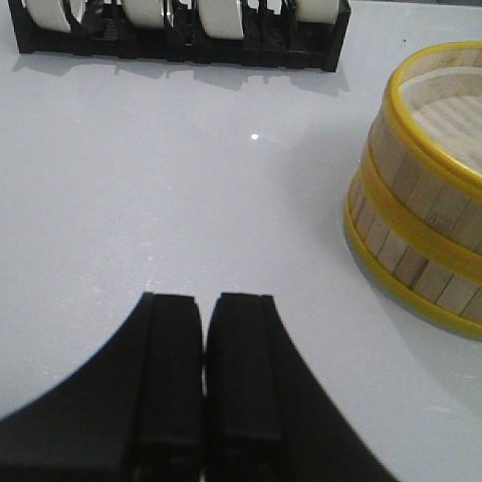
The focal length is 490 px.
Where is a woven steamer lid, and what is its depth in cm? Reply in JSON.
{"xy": [436, 206], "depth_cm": 32.9}
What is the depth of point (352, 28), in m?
0.727
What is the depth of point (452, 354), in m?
0.362
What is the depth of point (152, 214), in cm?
44.4
